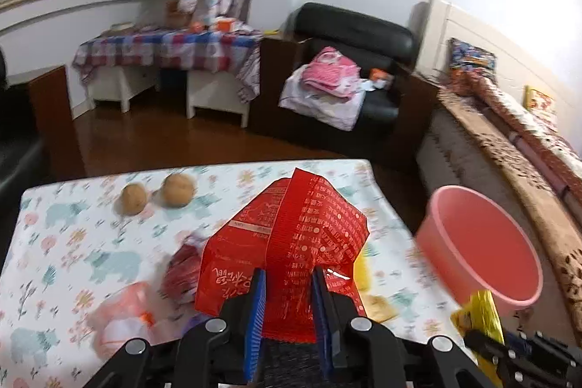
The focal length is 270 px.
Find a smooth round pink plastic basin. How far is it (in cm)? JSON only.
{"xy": [470, 240], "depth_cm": 40.2}
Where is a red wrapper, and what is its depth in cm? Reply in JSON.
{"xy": [300, 224], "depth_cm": 13.7}
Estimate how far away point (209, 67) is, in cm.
121.4
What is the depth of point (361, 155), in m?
1.365
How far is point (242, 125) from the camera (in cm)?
148.4
